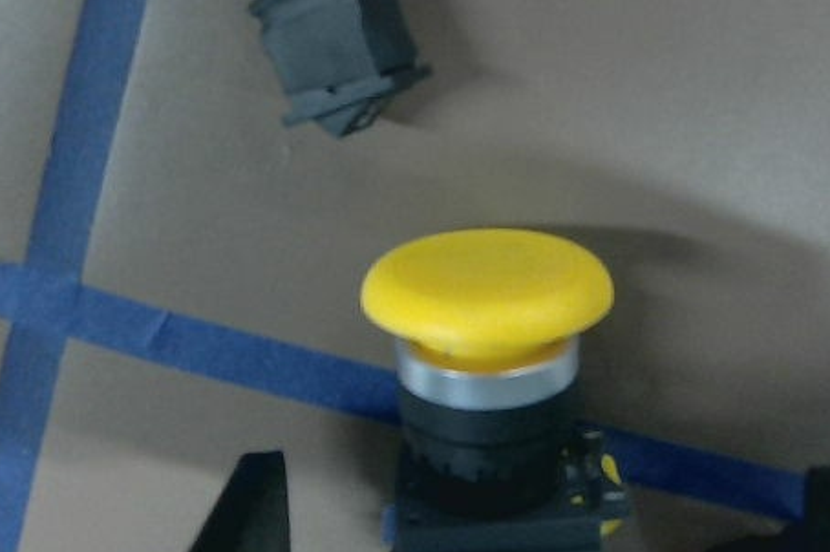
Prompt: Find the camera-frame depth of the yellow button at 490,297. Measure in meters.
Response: Looks like 0.125 m.

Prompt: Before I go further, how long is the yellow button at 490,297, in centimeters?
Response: It comes to about 3.8 cm.

